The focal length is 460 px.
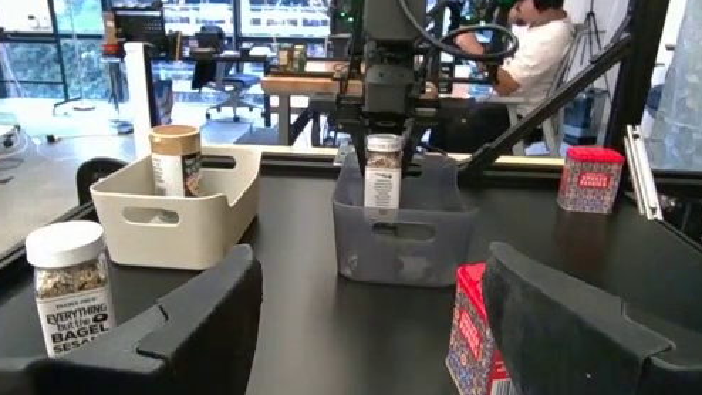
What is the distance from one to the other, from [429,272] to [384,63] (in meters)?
0.223

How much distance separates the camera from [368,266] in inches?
19.41

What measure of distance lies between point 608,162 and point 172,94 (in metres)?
3.639

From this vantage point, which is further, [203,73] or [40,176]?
[203,73]

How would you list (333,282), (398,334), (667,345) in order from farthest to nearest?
1. (333,282)
2. (398,334)
3. (667,345)

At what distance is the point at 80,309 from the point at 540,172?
759 millimetres

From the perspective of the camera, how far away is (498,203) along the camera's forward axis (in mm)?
739

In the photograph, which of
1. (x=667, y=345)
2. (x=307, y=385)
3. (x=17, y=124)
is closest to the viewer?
(x=667, y=345)

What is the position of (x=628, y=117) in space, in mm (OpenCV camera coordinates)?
(412, -120, 700)

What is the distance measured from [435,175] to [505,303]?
21.08 inches

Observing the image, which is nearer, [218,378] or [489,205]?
[218,378]

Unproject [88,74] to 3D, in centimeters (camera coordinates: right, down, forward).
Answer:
(-224.7, -105.1, 379.1)

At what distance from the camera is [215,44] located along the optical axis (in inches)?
135.43

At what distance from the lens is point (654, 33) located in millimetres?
651

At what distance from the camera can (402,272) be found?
1.609ft

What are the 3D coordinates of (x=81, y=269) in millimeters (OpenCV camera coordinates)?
(-198, 53, 328)

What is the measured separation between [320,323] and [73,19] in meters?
4.163

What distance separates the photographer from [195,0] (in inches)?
141.76

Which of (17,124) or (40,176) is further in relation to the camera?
(17,124)

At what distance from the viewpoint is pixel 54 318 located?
32.6 centimetres

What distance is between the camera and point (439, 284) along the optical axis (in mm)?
494

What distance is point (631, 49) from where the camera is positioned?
66.5 cm

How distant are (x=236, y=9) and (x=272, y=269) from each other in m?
3.606
